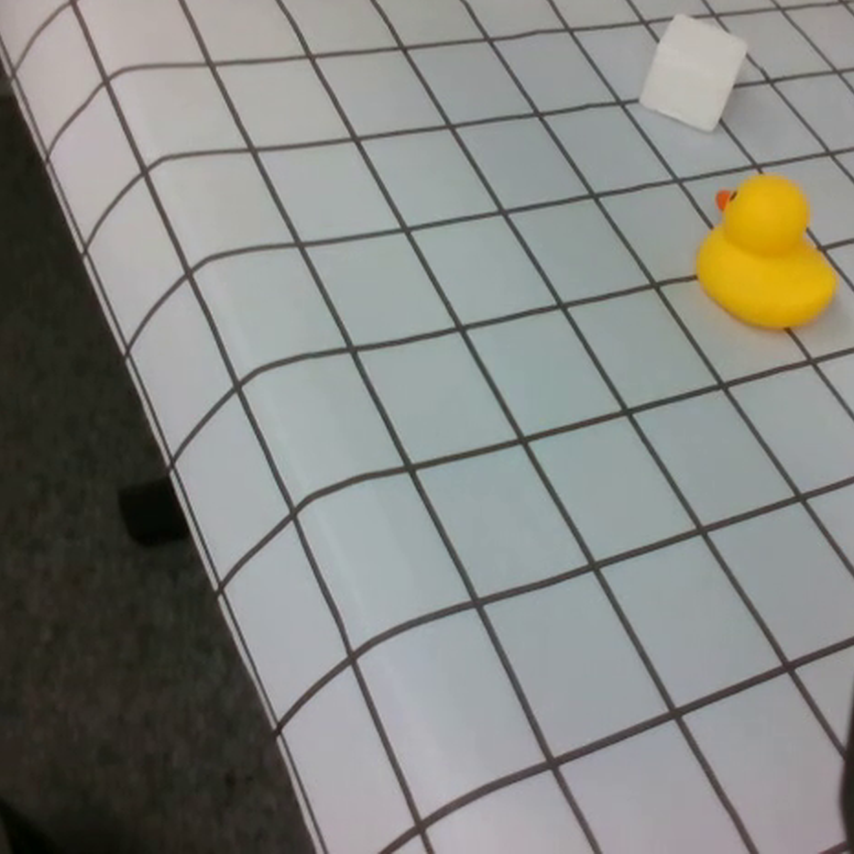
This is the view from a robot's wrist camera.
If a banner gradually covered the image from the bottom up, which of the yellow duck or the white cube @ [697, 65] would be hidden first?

The yellow duck.

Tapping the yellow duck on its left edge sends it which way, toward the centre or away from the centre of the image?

Away from the centre.

